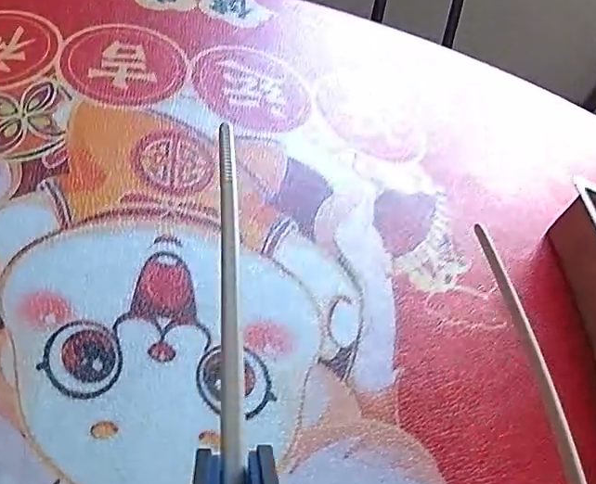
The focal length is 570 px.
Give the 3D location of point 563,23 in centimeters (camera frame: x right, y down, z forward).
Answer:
(66.3, -55.6, 123.8)

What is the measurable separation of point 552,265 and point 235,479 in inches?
10.67

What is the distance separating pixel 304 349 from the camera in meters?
0.220

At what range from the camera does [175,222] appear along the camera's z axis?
0.777ft

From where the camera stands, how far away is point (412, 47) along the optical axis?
1.456ft

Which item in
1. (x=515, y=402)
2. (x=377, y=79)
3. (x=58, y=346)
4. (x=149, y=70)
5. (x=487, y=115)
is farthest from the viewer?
(x=487, y=115)

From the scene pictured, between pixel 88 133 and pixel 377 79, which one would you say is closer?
pixel 88 133

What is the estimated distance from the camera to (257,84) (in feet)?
1.066

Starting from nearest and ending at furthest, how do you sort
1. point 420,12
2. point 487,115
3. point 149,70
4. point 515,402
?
point 515,402
point 149,70
point 487,115
point 420,12

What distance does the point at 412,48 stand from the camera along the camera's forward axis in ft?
1.448

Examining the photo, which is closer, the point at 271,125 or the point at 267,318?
the point at 267,318

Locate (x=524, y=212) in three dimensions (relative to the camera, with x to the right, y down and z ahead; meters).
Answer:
(0.146, -0.022, 0.348)

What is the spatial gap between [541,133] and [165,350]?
1.214ft

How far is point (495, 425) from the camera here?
23.2 cm

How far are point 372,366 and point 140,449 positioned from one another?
100 millimetres

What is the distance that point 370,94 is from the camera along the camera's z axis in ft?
1.197

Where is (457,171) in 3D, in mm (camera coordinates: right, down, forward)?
(99, -46, 345)

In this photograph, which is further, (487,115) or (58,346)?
(487,115)

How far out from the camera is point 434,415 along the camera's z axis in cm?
22.3

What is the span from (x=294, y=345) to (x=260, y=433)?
0.133 ft

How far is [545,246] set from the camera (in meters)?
0.335

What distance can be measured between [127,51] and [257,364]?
0.202m

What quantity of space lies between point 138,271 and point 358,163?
14.4 cm
